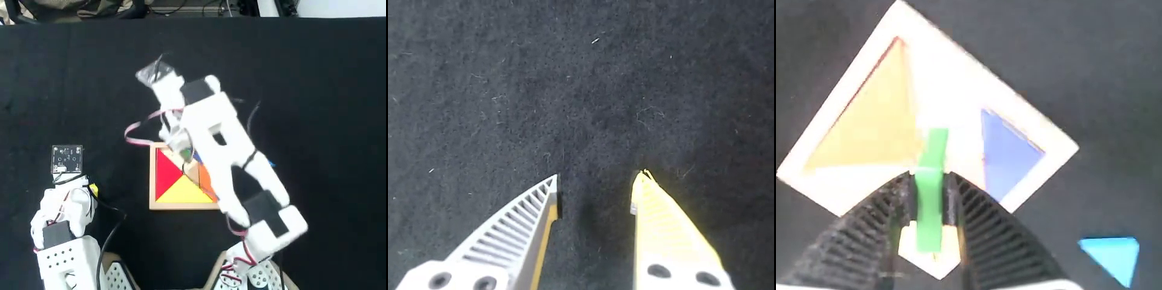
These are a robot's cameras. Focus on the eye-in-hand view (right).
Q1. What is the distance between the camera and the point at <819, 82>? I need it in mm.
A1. 184 millimetres.

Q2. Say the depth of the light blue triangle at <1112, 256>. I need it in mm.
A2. 233 millimetres.

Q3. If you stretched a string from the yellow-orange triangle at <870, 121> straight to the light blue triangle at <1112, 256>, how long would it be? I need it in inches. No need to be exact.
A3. 7 inches.

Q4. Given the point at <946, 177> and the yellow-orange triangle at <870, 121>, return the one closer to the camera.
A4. The point at <946, 177>.

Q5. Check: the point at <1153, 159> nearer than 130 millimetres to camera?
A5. No.

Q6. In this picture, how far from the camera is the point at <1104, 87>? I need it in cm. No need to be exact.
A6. 19 centimetres.

